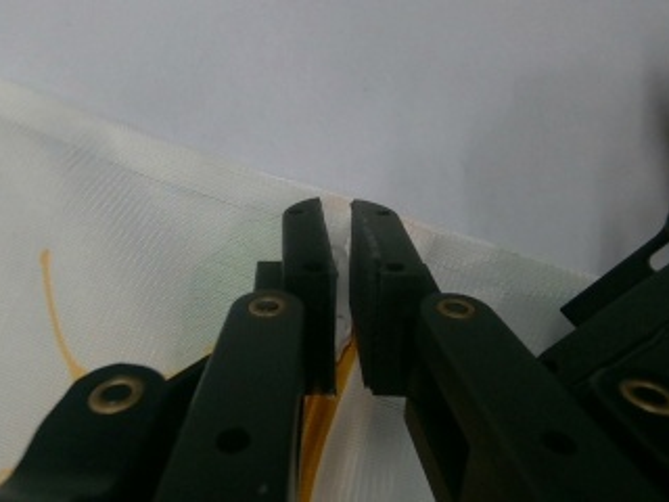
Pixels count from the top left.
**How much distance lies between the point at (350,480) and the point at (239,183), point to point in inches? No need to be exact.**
3

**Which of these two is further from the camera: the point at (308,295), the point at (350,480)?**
point at (350,480)

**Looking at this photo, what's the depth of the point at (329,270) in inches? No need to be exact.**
3

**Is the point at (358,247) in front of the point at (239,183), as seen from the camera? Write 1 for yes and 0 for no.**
1

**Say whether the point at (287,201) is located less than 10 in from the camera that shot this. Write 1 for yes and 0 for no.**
1

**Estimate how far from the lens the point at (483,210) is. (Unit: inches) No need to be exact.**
5

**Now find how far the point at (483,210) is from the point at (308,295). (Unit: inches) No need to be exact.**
3

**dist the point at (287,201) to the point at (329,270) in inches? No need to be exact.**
2

